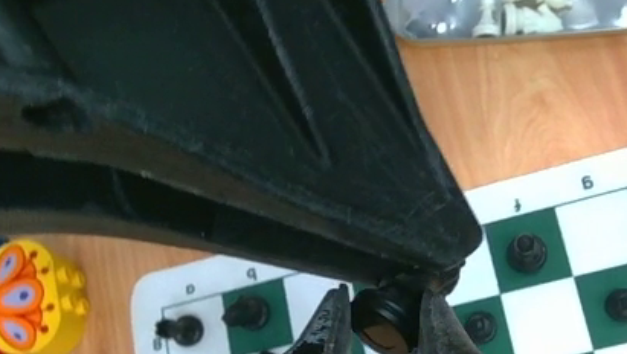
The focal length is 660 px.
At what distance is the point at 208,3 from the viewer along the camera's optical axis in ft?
0.399

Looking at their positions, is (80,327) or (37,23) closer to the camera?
(37,23)

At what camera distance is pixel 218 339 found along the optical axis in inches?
14.33

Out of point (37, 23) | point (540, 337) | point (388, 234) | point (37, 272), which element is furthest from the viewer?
point (37, 272)

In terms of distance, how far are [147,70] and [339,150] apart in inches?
1.40

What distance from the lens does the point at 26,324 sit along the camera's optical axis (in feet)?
1.204

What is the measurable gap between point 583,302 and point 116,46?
0.871 ft

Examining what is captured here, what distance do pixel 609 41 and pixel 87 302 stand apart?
0.326m

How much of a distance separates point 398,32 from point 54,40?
28.4cm

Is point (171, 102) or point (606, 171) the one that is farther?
point (606, 171)

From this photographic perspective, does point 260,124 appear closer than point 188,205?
Yes

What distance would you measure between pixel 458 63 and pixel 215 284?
18.2 cm

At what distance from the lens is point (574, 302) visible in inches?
12.08

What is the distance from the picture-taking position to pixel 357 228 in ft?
0.394

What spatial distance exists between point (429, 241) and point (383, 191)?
13mm

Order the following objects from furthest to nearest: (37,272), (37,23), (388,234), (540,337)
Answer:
1. (37,272)
2. (540,337)
3. (388,234)
4. (37,23)

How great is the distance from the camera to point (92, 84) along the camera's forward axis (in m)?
0.108

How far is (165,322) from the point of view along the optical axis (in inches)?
14.46

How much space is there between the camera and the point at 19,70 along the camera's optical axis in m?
0.093

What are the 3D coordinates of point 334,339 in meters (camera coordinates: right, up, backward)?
(0.004, -0.027, -0.110)

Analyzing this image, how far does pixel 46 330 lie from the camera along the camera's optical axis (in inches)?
14.46

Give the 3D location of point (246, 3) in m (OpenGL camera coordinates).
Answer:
(-0.011, 0.030, -0.118)

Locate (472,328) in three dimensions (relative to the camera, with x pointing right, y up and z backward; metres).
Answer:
(0.079, -0.075, -0.316)
